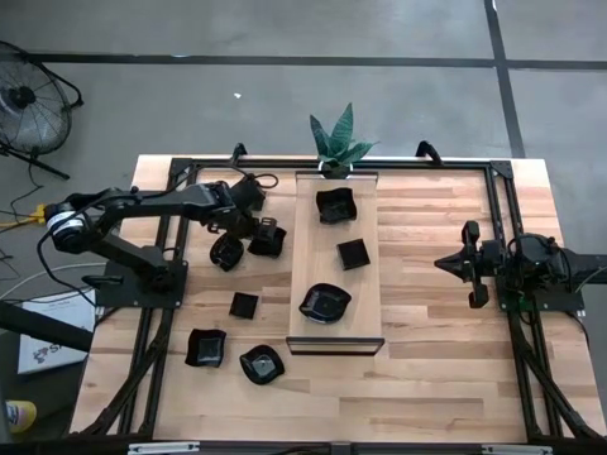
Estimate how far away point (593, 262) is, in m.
0.858
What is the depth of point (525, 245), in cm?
79.1
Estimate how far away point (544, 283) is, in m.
0.900
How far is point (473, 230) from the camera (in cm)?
88.6
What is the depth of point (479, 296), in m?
0.823
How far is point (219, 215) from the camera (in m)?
0.858
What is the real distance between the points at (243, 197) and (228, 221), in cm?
7.0
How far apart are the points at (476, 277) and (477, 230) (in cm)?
10.4
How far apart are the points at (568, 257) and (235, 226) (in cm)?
73.9
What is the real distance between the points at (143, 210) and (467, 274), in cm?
66.0
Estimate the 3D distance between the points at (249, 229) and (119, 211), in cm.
34.4
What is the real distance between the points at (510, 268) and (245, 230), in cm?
61.0
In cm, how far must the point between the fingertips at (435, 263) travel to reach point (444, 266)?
2.1
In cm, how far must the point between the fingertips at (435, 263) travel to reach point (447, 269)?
2.8
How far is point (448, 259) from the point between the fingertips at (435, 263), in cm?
2.8
